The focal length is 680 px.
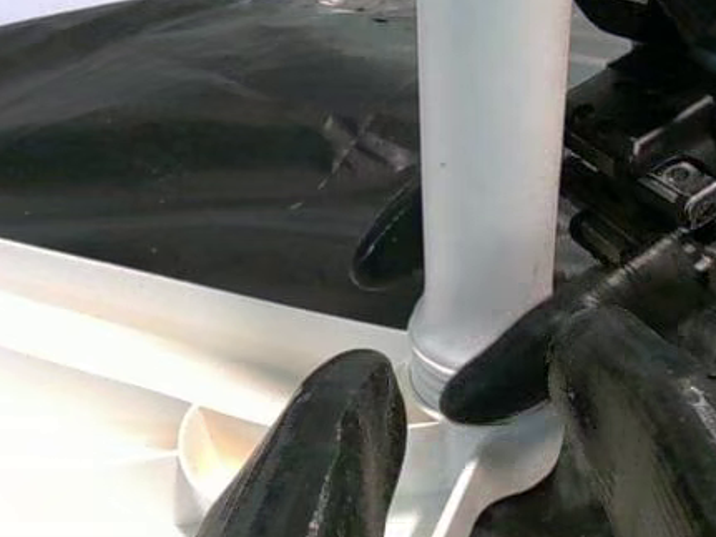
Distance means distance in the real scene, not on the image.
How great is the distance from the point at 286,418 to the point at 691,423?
0.044m

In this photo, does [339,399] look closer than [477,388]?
Yes

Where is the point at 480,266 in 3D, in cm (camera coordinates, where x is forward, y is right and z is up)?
(16.7, 3.1, 0.0)

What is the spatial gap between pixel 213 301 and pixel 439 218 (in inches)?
3.68

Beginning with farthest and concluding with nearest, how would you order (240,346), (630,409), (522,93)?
(240,346)
(522,93)
(630,409)

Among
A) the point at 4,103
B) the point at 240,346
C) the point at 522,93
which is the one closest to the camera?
the point at 522,93

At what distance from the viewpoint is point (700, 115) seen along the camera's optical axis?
0.172m

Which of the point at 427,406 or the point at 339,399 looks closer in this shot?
the point at 339,399

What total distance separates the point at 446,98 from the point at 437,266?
0.045 metres

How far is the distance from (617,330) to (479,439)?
99mm

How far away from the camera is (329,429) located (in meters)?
0.073

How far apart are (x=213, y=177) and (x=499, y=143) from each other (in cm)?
25.1

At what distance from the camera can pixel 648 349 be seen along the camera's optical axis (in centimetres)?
7.8

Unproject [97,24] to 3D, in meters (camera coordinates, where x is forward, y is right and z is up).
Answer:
(0.584, -0.217, 0.204)

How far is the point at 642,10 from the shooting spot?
0.547ft

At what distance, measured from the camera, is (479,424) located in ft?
0.568

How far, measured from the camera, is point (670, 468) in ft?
0.205

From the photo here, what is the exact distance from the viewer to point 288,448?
0.231ft

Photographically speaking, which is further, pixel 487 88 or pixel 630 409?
pixel 487 88

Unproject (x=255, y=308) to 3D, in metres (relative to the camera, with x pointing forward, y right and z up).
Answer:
(0.221, -0.033, -0.013)

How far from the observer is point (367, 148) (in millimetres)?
383

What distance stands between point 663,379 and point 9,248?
0.851 ft

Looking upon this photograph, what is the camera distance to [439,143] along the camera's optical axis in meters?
0.157
